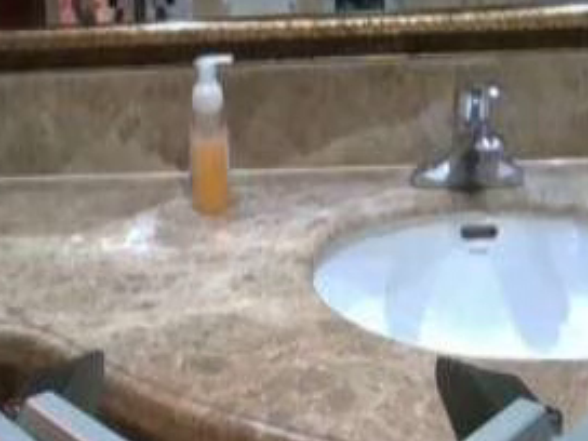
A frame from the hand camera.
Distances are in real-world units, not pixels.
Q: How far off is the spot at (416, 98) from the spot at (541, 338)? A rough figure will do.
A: about 401 millimetres
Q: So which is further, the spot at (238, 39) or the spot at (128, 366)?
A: the spot at (238, 39)
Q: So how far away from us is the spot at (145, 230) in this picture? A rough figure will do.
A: about 902 millimetres
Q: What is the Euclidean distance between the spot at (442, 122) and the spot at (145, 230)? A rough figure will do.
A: about 457 millimetres
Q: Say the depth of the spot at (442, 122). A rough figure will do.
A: about 1059 millimetres
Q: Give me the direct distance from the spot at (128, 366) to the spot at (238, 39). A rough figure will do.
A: about 454 millimetres
